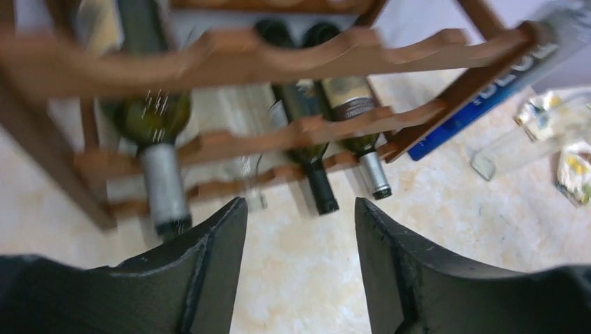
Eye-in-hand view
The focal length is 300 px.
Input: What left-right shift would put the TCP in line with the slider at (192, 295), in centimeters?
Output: Not in the image
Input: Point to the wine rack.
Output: (279, 58)
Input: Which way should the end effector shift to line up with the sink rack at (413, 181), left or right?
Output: Not in frame
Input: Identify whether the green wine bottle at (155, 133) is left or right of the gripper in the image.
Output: left
